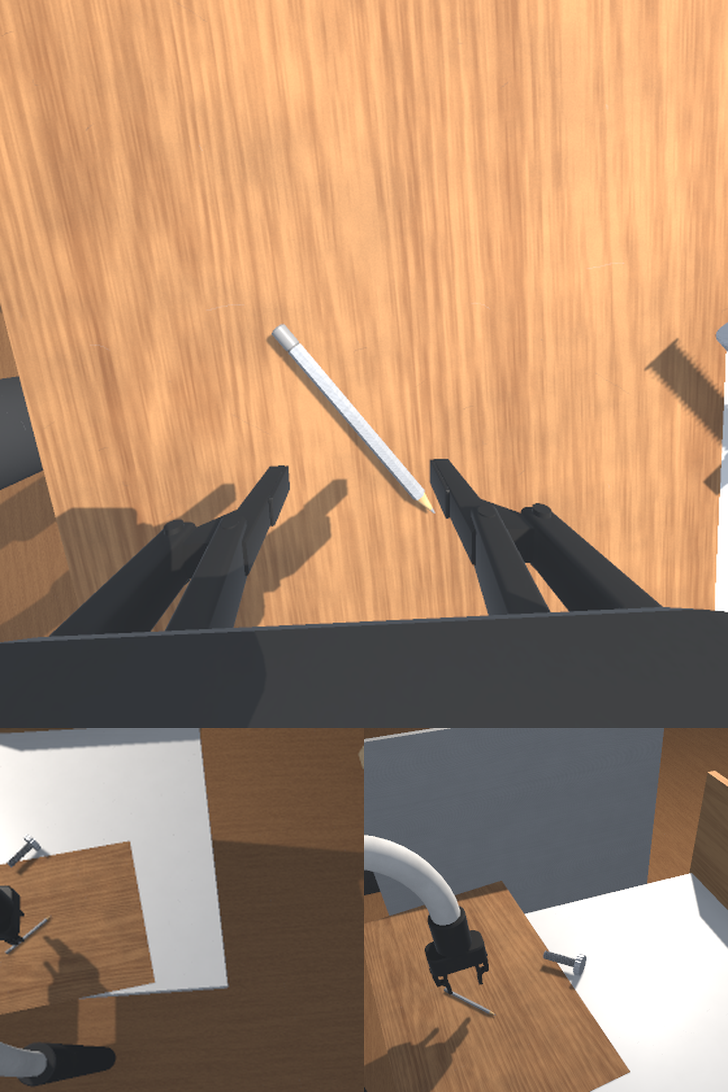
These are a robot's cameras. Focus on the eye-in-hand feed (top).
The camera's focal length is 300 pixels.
### Please determine whether the spot at pixel 34,635 is closer to the camera than the spot at pixel 296,462. Answer yes or no.
no

### Depth to the spot at pixel 527,248, please. Measure in meters. Round it.
0.16 m

### Compute the depth of the pencil near 349,413 in camera coordinates. Measure in meters. Round it.
0.16 m

### Distance between the pencil near 349,413 and the spot at pixel 527,248 please
Measure in meters. Round it.
0.13 m

### distance from the spot at pixel 34,635 to the spot at pixel 374,572, in meters? Round it.
1.56 m

### Okay, the spot at pixel 374,572 versus the spot at pixel 191,155: which one's closer to the camera?
the spot at pixel 191,155

